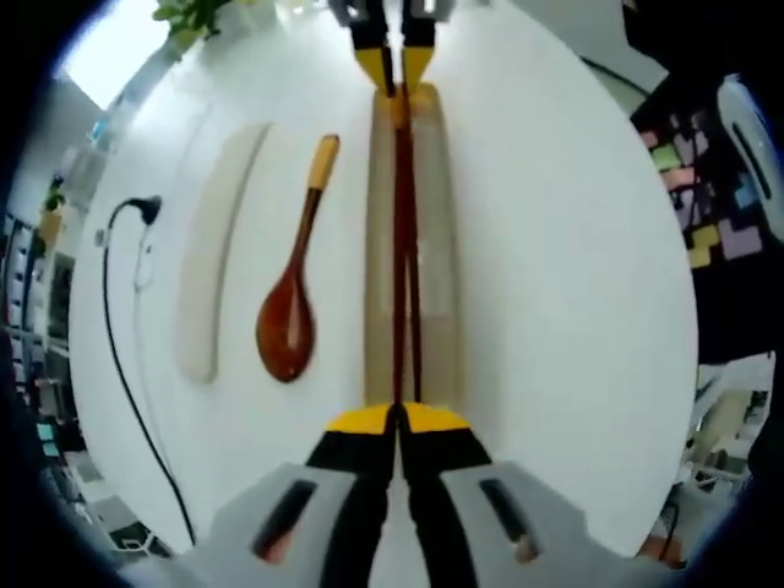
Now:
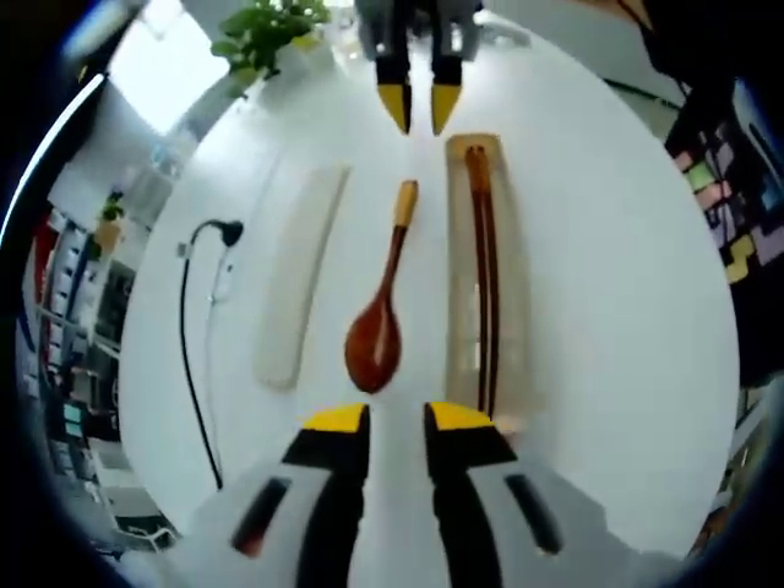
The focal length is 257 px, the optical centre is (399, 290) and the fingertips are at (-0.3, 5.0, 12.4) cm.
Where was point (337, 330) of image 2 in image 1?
[250, 313]
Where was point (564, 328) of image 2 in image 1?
[502, 304]
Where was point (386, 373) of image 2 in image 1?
[302, 359]
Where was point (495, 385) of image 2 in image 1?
[420, 368]
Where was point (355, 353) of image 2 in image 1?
[268, 338]
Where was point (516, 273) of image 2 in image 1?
[448, 240]
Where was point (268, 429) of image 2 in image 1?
[200, 427]
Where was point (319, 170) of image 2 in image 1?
[238, 131]
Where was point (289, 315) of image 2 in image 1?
[203, 299]
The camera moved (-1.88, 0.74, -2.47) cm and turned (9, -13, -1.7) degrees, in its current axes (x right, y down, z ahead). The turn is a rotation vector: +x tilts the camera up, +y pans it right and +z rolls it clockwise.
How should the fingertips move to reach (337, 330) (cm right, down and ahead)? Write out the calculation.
Match in image 1: (250, 313)
Lens distortion: too large to triangulate
Depth ≈ 19.3 cm
Right of the camera ≈ -4.8 cm
Down from the camera ≈ 3.1 cm
Offset = (right, down, depth) − fingertips = (-4.8, 3.1, 19.3) − (-0.3, 5.0, 12.4) = (-4.5, -1.9, 6.9) cm
Would closing now pinch that exact spot? no
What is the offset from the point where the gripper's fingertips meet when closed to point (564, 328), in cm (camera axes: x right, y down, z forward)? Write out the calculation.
Match in image 1: (502, 304)
Lens distortion: too large to triangulate
Depth ≈ 14.6 cm
Right of the camera ≈ 11.1 cm
Down from the camera ≈ 2.6 cm
Offset = (right, down, depth) − fingertips = (11.1, 2.6, 14.6) − (-0.3, 5.0, 12.4) = (11.4, -2.4, 2.2) cm
Would closing now pinch that exact spot? no
